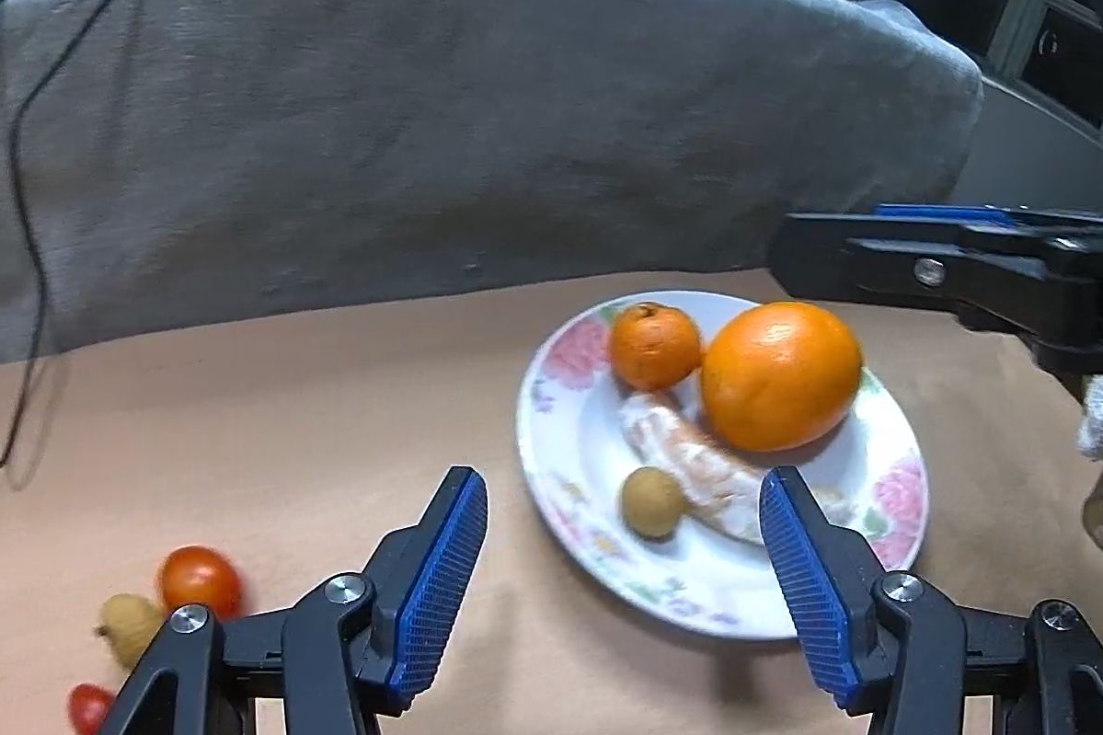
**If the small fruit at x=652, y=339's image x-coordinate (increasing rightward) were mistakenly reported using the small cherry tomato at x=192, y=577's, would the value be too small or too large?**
Too small

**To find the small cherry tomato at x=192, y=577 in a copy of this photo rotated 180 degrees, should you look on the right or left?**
Right

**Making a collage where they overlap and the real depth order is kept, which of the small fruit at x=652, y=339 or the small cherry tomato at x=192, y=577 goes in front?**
The small cherry tomato

